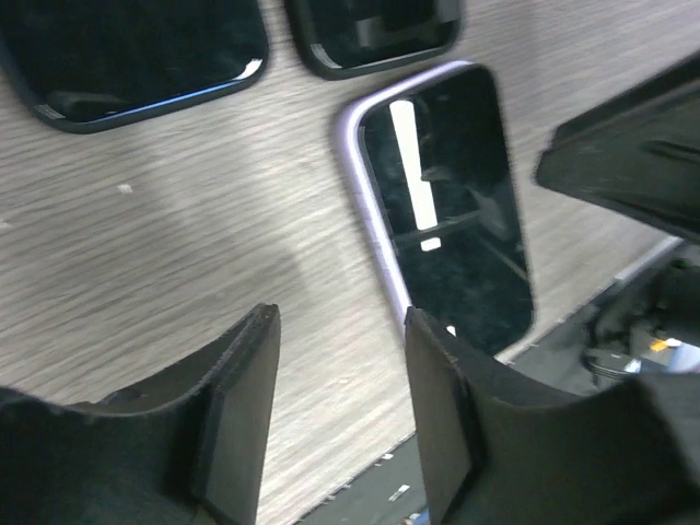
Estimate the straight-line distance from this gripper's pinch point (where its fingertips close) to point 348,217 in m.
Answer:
0.051

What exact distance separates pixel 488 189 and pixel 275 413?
0.143 m

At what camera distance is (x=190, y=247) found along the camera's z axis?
5.96 inches

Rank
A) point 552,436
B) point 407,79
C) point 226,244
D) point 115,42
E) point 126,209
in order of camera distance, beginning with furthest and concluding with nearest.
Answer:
point 407,79 → point 226,244 → point 126,209 → point 115,42 → point 552,436

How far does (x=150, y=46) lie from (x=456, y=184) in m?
0.131

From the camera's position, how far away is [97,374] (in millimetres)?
145

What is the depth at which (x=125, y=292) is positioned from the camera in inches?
5.65

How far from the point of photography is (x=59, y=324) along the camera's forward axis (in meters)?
0.135

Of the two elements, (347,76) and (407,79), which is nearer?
(347,76)

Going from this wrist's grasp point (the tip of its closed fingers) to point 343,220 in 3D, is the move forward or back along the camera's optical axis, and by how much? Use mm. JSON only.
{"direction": "forward", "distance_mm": 33}

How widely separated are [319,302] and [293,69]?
0.304 ft

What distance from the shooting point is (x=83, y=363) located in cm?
14.2

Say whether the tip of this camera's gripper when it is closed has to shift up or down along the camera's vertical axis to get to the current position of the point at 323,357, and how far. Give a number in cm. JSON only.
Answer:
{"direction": "down", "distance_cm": 2.3}

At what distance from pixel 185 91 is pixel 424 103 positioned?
0.095 metres

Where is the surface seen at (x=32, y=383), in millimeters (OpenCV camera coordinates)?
(-102, 38, 135)

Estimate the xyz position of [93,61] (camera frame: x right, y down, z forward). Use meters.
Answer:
(-0.070, -0.055, 0.115)

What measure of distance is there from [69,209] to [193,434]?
100 millimetres

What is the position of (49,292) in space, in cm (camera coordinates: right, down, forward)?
(-9.4, 0.9, 13.2)

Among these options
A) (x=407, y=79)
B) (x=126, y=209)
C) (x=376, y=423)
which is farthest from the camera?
(x=376, y=423)

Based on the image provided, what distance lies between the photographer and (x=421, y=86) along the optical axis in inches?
6.87

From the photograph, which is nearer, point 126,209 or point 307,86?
point 126,209

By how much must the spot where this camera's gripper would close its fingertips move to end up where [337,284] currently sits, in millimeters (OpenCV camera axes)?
(-3, -9, 39)

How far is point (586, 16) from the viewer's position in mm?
233

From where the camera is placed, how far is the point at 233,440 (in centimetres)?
8.7

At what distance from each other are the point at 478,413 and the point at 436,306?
0.455 ft

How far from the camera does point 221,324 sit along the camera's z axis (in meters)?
0.164

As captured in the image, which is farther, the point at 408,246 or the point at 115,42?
the point at 408,246
